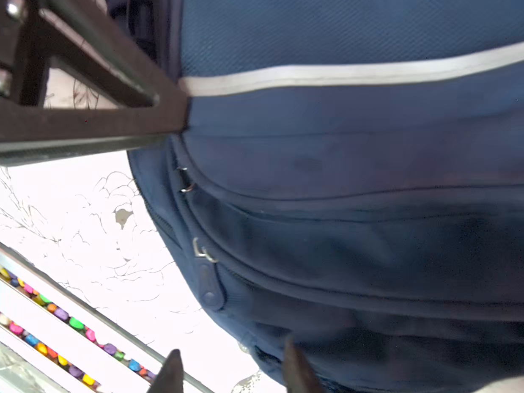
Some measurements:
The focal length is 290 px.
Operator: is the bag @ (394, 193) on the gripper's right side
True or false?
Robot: True.
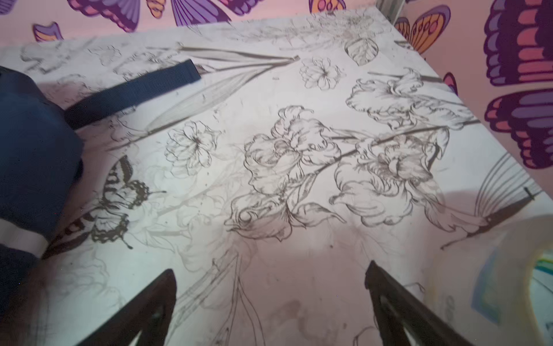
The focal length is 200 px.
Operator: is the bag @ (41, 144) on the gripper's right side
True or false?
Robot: False.
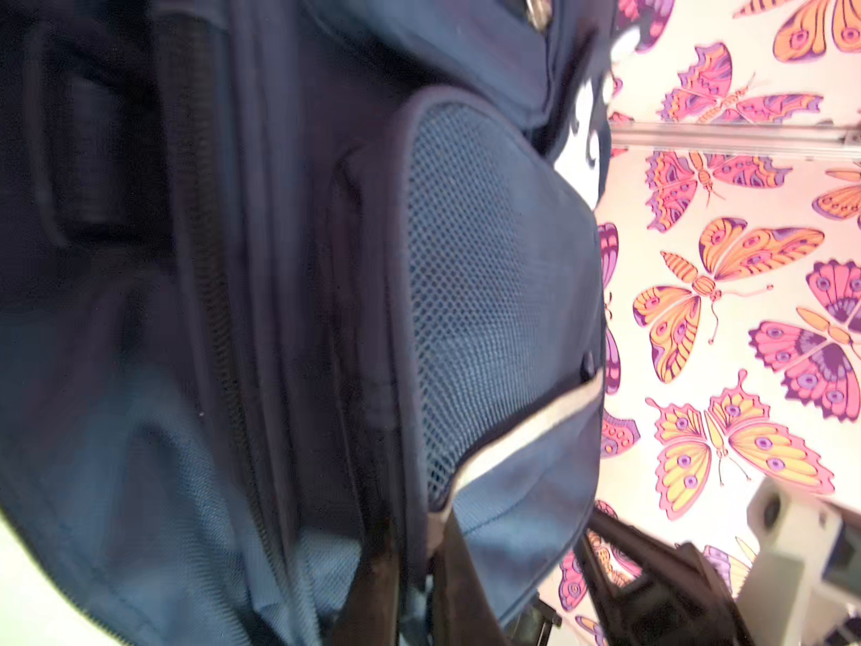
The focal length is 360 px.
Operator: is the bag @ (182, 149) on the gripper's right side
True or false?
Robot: False.
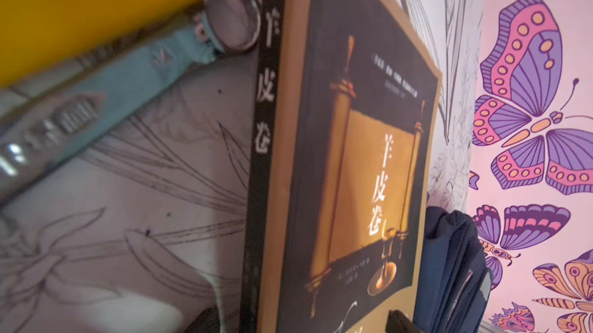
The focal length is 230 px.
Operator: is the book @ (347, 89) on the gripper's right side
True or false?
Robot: True.
